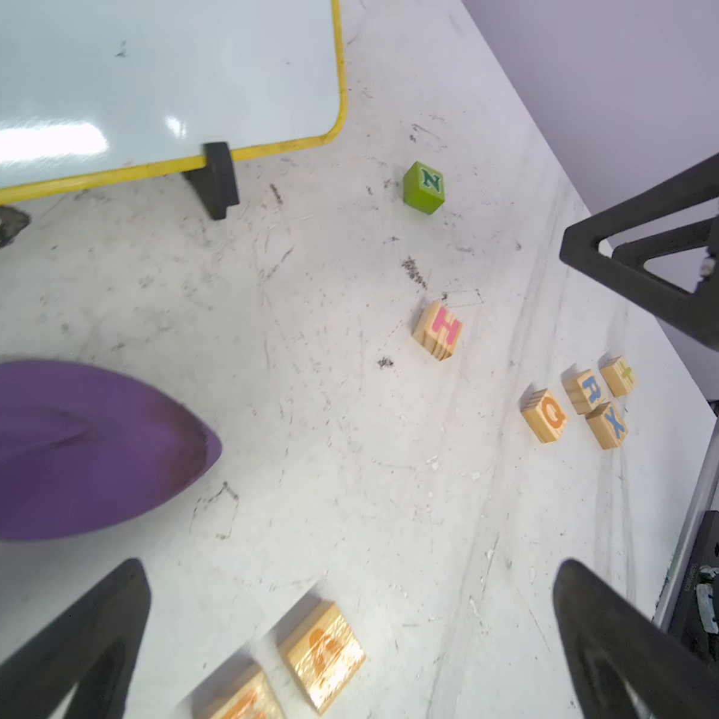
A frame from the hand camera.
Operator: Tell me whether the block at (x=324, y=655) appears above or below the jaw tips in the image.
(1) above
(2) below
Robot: (2)
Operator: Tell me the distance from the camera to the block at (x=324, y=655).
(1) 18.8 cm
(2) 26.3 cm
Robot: (1)
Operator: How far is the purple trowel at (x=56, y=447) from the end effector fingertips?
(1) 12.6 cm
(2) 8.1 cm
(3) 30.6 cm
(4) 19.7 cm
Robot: (1)
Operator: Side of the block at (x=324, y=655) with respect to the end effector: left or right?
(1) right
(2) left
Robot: (2)
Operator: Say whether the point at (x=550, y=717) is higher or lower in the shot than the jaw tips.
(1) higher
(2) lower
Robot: (2)
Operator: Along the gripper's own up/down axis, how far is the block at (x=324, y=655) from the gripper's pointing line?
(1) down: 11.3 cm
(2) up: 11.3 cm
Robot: (1)
